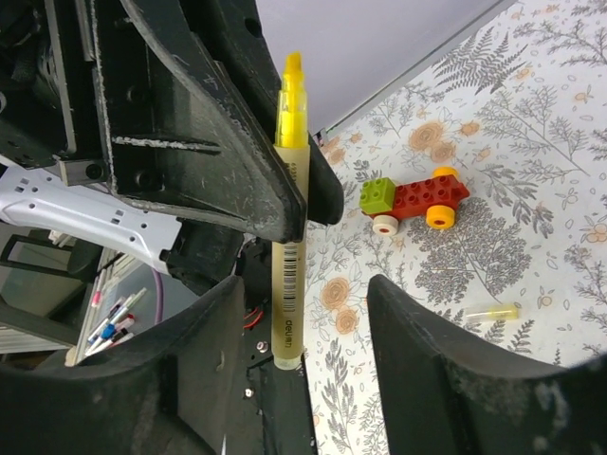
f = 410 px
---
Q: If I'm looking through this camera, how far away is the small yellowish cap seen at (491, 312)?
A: About 0.342 metres
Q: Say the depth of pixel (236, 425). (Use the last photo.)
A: About 0.459 metres
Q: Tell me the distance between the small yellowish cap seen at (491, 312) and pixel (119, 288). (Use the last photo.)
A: About 0.761 metres
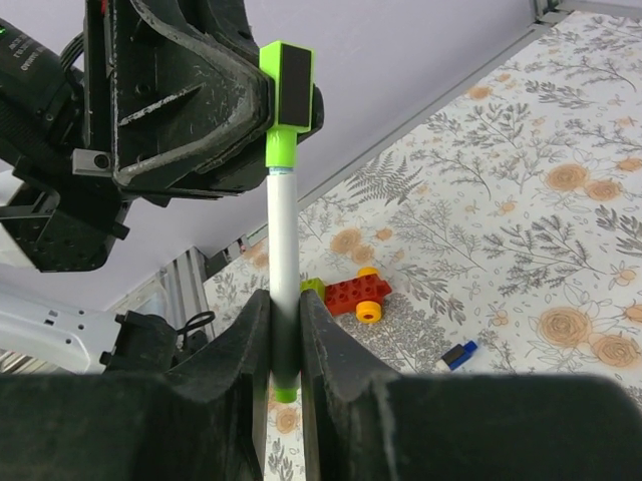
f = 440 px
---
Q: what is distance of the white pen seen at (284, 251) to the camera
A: About 0.126 metres
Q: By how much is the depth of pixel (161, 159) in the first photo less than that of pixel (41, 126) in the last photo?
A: 0.070 metres
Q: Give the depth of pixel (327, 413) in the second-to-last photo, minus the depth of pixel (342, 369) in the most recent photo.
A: 0.319 metres
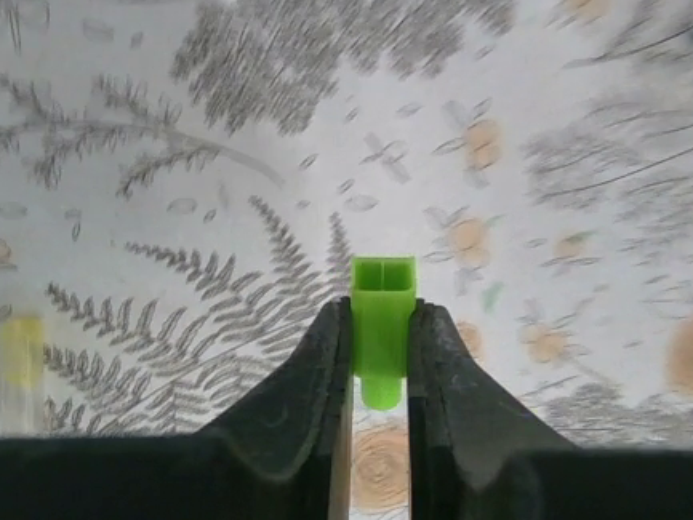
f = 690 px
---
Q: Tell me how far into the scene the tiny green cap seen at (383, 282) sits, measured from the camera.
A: About 0.140 metres
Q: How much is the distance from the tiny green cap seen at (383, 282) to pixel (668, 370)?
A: About 0.199 metres
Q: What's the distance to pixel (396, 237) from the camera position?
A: About 0.246 metres
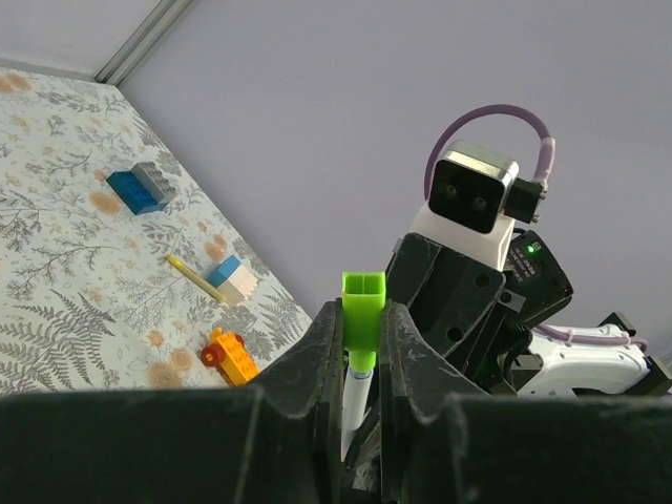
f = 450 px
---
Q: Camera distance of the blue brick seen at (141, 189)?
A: About 0.682 metres
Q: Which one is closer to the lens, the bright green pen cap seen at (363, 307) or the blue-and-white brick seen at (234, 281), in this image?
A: The bright green pen cap
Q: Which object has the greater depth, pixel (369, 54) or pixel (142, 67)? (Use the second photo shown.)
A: Pixel (369, 54)
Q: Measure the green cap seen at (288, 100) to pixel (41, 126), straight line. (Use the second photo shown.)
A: About 0.178 metres
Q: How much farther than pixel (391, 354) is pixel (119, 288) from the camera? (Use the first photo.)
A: About 0.766 metres
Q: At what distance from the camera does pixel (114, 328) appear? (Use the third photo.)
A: About 0.240 metres
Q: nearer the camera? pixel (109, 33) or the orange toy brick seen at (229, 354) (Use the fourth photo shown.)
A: The orange toy brick seen at (229, 354)
